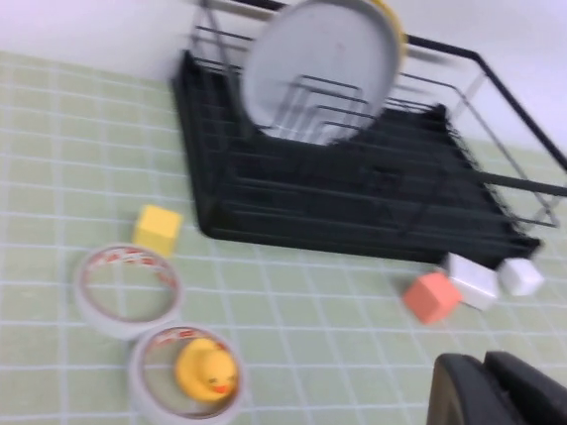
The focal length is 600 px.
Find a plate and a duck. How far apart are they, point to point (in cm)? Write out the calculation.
Plate: at (321, 68), depth ≈ 71.1 cm
Duck: at (206, 371), depth ≈ 45.2 cm
Offset across the image ≈ 32.7 cm
Depth offset = 71.1 − 45.2 = 25.9 cm
Straight-line distance = √(offset across the image² + depth offset²) = √(32.7² + 25.9²) = 41.7 cm
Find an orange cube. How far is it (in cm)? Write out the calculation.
Pixel: (433, 296)
Edge pixels: (415, 314), (449, 280)
Size in pixels = √((449 − 415)² + (314 − 280)²) = 48 px
Physical size ≈ 4.9 cm
Depth = focal length × physical size ÷ size in pixels = 600 × 4.9 ÷ 48 = 61.2 cm
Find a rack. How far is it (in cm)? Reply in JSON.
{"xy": [402, 190], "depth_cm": 77.8}
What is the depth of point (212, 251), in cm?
59.6
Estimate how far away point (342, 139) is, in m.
0.783
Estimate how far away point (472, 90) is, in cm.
91.0
